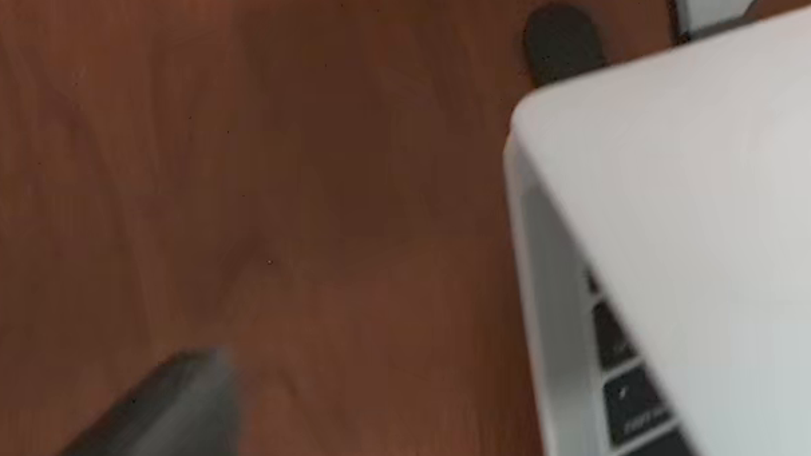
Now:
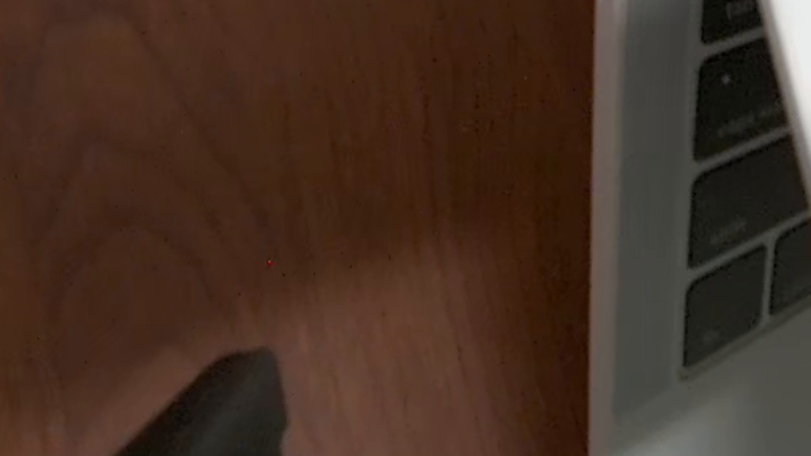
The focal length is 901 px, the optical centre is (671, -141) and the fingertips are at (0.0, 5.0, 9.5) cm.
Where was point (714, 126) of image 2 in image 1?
[621, 424]
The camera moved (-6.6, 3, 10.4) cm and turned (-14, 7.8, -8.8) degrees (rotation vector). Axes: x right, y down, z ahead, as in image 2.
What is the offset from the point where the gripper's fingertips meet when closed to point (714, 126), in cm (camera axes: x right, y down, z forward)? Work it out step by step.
In image 1: (621, 424)
Lens distortion: small
With the camera's turn undone = (621, 424) rotated by (14, -7.8, 8.8) degrees = (445, 141)
Parallax in x = 445 - 714 = -269 px
Pixels from centre = 445 - 671 = -226 px
Depth = (focal length · move right - pixels from centre · move ahead) / parallax = (901 · (-6.6) - (-226) · 10.4) / (-269) = (-5946.6 - (-2350.4)) / (-269) = -3596.2 / (-269) = 13.4 cm
Right of the camera ≈ 0.6 cm
Down from the camera ≈ 3.7 cm
From the fingertips = (right, down, depth) - fingertips = (0.6, 3.7, 13.4) - (0.0, 5.0, 9.5) = (0.6, -1.3, 3.9) cm
Between the fingers? no
